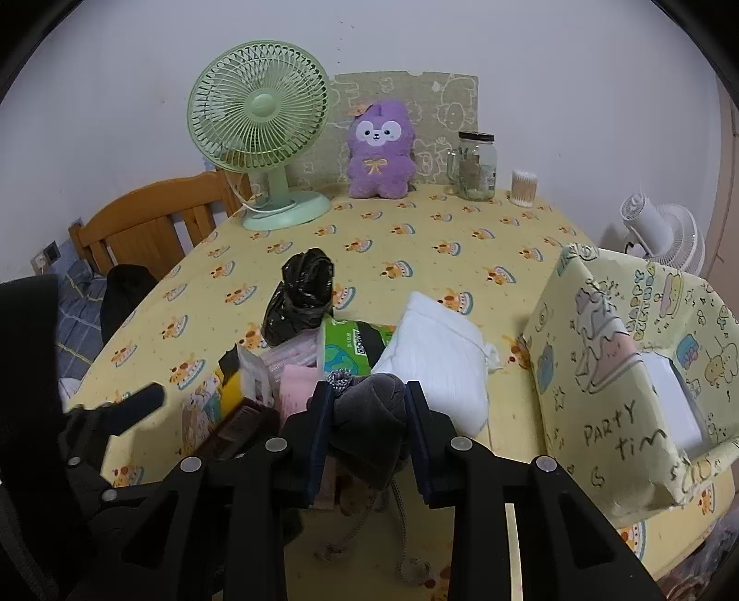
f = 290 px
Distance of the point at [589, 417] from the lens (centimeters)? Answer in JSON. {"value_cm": 10.5}
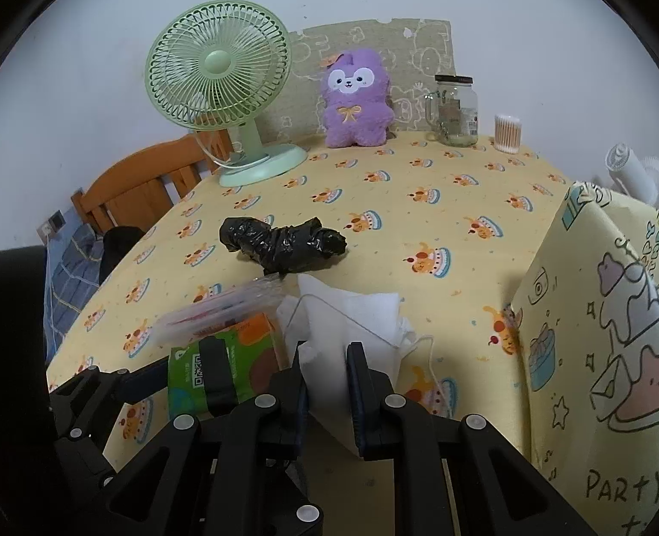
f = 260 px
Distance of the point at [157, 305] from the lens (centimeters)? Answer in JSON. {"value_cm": 21.8}
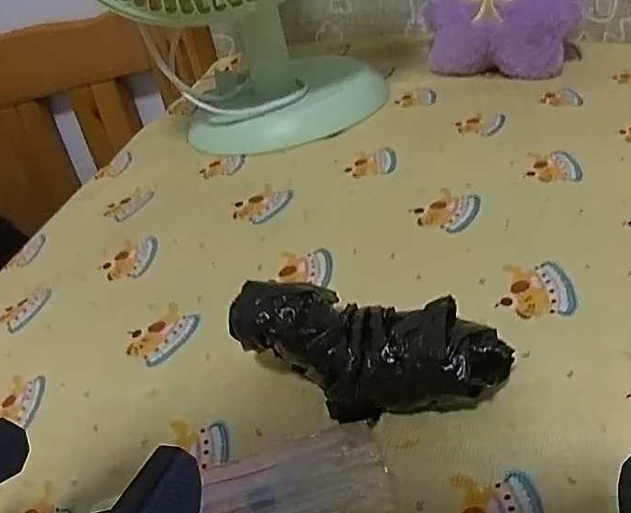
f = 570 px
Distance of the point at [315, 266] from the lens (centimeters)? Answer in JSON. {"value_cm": 29.9}
